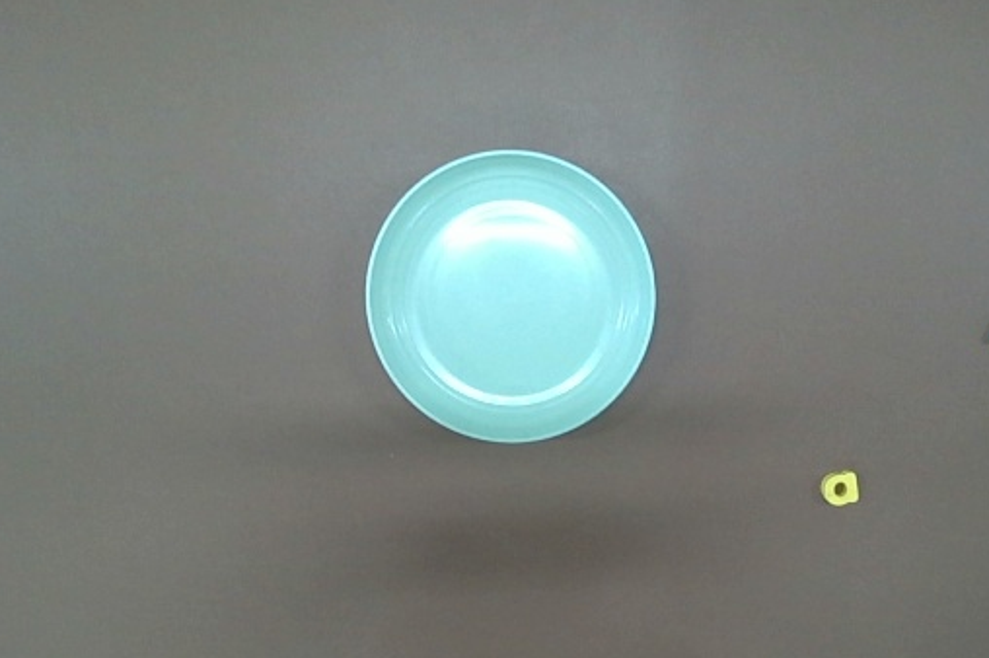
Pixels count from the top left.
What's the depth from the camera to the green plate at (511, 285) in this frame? around 52.8 cm
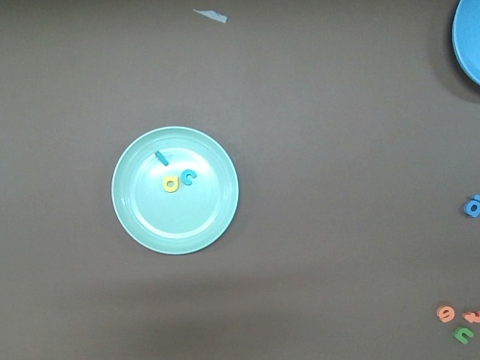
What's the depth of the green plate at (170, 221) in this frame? around 59.8 cm
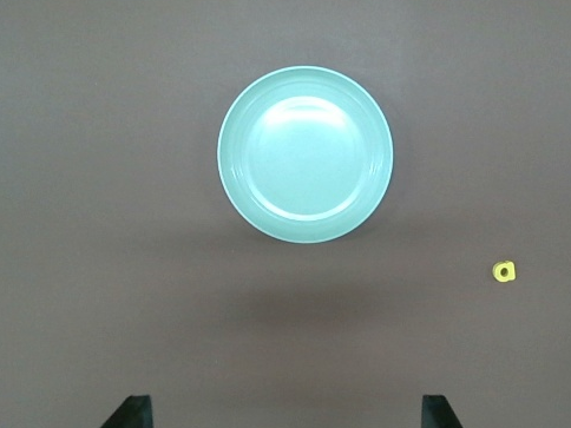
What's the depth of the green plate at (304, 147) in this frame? around 52.8 cm
